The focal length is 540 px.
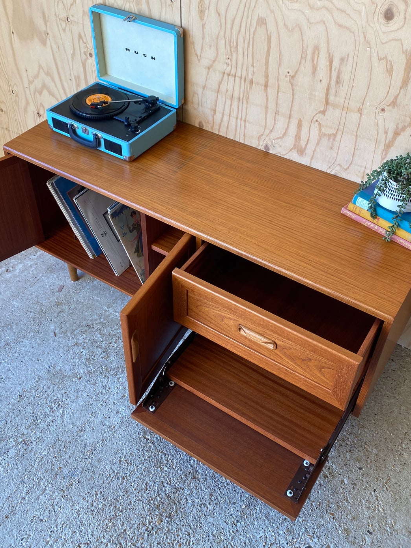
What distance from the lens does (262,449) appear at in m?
1.29

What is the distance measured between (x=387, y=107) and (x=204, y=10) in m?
0.51

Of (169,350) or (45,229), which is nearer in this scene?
(169,350)

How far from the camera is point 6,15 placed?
5.52 ft

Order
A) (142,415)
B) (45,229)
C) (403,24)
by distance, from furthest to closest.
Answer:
(45,229)
(142,415)
(403,24)

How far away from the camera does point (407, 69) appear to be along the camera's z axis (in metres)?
1.16

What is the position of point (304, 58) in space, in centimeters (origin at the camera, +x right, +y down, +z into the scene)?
(24, -51, 127)

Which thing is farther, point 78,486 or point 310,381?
point 78,486

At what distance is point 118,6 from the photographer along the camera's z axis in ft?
4.79

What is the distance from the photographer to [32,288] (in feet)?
6.08

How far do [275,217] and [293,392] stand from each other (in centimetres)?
42

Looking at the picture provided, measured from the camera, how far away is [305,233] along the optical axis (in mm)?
1246

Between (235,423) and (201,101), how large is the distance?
34.1 inches

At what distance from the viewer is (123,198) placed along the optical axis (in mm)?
1317

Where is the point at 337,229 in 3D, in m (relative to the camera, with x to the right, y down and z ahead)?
(0.30, -0.10, 1.26)

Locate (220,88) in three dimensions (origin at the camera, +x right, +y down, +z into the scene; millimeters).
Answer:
(40, -501, 1443)

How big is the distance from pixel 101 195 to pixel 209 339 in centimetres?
57

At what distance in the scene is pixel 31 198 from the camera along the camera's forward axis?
5.26 ft

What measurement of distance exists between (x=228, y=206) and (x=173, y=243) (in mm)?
217

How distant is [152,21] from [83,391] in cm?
105

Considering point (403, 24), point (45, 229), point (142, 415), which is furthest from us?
point (45, 229)

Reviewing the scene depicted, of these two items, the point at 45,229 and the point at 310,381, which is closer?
the point at 310,381

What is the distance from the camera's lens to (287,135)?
142cm
